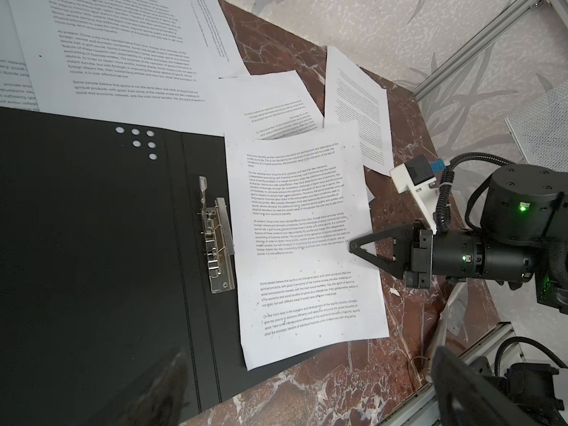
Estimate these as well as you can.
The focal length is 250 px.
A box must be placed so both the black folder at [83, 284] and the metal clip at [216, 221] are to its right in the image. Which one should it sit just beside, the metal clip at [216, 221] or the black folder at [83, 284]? the black folder
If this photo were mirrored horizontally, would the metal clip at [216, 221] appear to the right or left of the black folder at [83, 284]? left
